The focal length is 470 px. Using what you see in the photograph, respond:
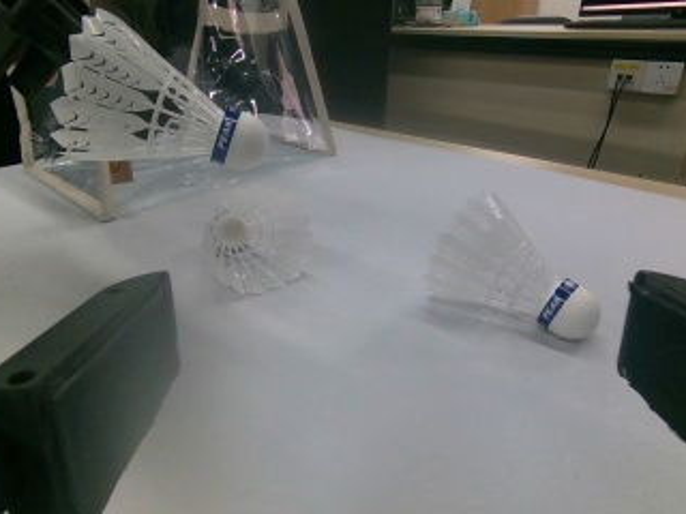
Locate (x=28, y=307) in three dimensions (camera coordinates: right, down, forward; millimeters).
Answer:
(-176, 28, 265)

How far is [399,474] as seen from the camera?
16.1 centimetres

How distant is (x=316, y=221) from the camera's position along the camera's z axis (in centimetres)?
35.7

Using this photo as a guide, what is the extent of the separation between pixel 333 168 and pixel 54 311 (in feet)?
0.933

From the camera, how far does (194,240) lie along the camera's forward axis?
332 millimetres

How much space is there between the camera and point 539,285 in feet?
0.729

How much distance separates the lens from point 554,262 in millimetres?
290

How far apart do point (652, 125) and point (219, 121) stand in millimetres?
1368

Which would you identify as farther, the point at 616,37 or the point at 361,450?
the point at 616,37

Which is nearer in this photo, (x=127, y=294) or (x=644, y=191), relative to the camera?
(x=127, y=294)

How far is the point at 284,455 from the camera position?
171 millimetres

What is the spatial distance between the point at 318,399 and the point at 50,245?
0.249 metres

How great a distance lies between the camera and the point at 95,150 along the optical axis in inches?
8.14

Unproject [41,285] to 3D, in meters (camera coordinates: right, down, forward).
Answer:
(-0.181, 0.017, 0.284)

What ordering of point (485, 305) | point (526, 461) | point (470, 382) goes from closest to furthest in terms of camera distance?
1. point (526, 461)
2. point (470, 382)
3. point (485, 305)

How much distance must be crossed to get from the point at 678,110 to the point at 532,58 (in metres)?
0.411

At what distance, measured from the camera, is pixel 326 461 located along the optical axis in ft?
0.549

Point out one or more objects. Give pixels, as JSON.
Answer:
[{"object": "blue band", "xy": [556, 303]}]
